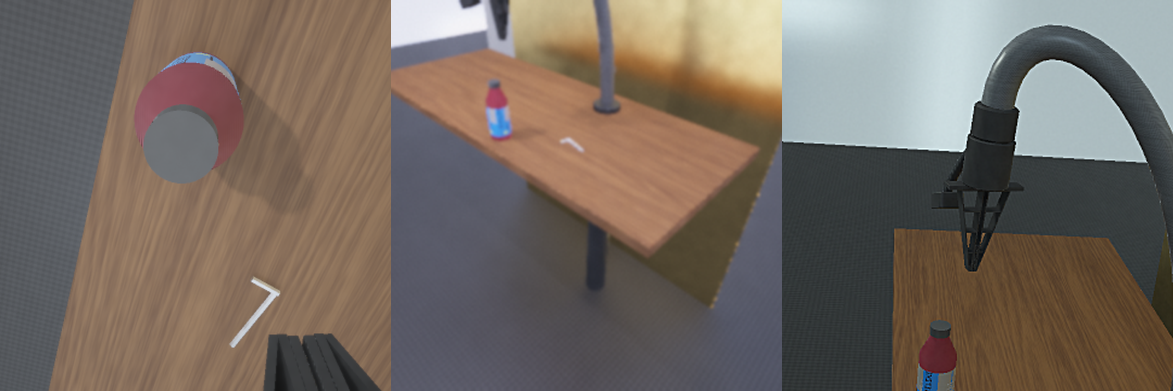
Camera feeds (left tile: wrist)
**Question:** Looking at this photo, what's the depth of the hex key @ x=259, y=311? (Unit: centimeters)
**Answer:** ~37.4cm

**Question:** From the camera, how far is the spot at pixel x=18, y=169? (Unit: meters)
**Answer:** ~1.297m

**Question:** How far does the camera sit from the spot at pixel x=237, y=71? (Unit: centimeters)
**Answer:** ~30.0cm

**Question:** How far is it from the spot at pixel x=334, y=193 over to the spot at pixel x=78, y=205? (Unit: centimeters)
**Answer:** ~111.6cm

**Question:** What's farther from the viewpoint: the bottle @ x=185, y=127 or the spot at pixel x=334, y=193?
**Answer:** the spot at pixel x=334, y=193

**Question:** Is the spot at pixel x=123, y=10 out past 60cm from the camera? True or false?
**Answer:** true

